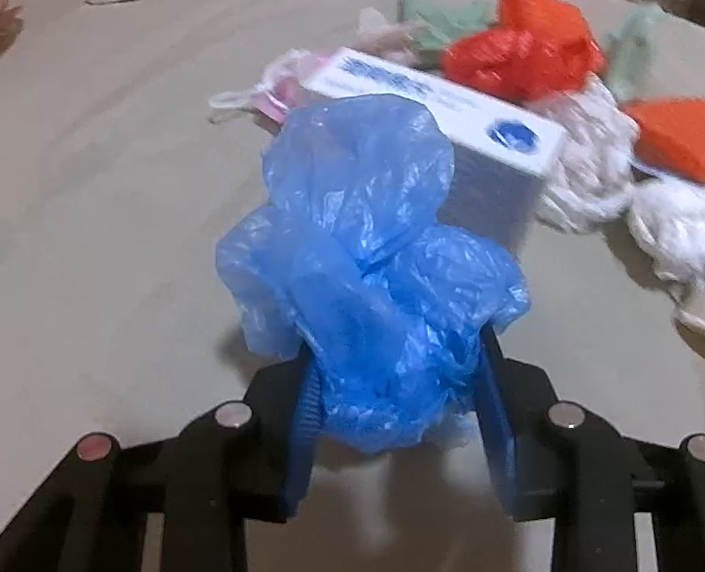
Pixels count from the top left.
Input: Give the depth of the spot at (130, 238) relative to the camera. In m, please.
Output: 0.203 meters
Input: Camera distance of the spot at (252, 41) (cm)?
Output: 30.9 centimeters
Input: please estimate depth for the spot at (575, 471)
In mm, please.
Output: 64 millimeters
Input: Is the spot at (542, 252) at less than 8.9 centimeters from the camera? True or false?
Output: False
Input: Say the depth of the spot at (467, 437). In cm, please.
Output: 14.6 centimeters
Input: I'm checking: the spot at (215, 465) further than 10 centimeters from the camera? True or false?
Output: False
